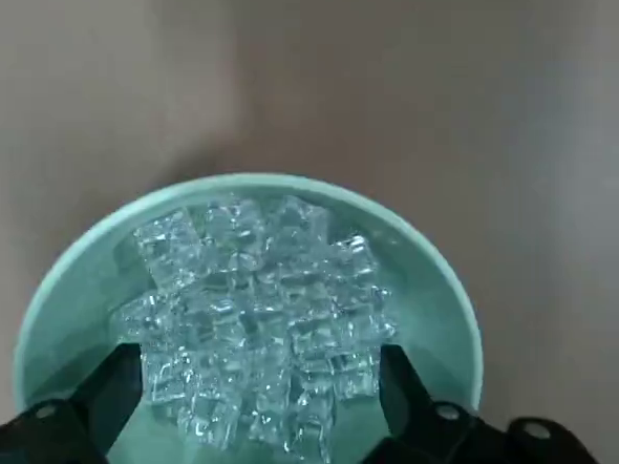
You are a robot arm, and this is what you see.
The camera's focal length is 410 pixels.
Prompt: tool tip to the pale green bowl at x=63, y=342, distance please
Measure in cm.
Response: 6.9 cm

